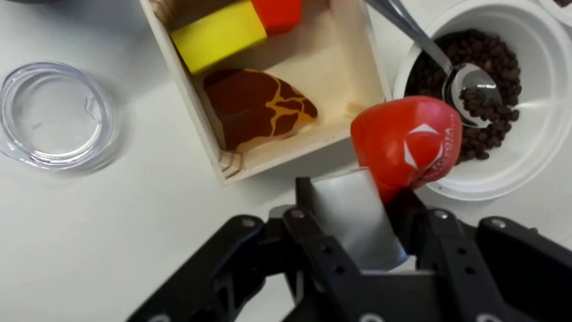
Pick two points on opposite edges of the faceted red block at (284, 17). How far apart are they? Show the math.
True size ~ 2.8 cm
Endpoints: (259, 17), (300, 17)
Size in pixels = 300 - 259 = 41 px
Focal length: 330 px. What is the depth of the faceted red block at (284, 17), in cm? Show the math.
Depth = focal length * true size / size in pixels = 330 * 2.8 / 41 = 22.5 cm
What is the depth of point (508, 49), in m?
0.270
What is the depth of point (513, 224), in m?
0.119
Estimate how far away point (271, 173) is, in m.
0.287
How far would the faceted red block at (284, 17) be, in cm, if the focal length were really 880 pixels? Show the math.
Depth = focal length * true size / size in pixels = 880 * 2.8 / 41 = 60.1 cm
